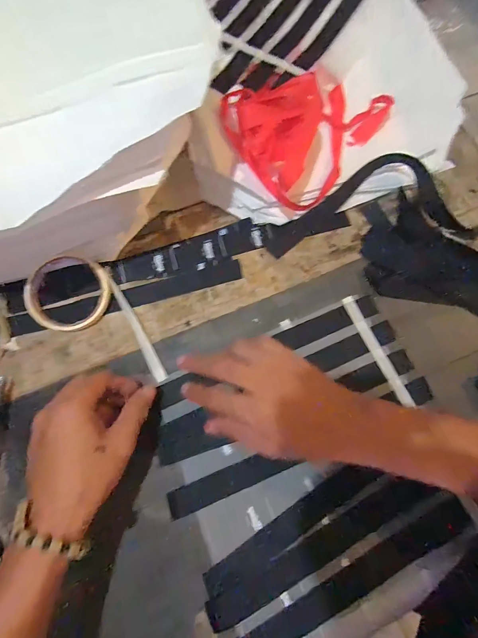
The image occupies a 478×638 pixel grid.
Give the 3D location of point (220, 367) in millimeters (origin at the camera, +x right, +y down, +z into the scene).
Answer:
(-16, 42, 276)

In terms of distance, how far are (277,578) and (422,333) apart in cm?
29.2

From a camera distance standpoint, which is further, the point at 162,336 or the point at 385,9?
the point at 385,9

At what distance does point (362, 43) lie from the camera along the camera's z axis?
431 mm

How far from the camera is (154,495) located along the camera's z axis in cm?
31.6

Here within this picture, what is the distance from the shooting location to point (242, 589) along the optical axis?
292 millimetres

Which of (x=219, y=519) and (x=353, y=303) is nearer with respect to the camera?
(x=219, y=519)

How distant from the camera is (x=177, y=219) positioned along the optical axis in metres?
0.408

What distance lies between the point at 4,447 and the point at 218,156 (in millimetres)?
399

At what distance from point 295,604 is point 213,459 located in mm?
141

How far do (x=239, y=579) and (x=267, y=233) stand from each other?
0.368 metres

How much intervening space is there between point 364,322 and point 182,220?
0.842ft

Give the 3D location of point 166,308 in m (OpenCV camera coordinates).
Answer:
(-0.086, -0.013, 0.378)

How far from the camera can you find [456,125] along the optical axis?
1.303 ft

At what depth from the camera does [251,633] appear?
0.915 feet

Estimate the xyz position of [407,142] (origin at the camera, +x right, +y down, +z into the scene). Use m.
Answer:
(0.225, -0.236, 0.426)

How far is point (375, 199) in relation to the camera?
411 millimetres

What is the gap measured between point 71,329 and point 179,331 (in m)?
0.122

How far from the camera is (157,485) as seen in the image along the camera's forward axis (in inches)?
12.57

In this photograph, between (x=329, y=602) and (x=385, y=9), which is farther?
(x=385, y=9)

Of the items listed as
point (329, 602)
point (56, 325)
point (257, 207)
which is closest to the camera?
point (329, 602)

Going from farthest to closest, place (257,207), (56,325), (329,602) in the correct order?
(257,207) → (56,325) → (329,602)

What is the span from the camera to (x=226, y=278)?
39.2cm
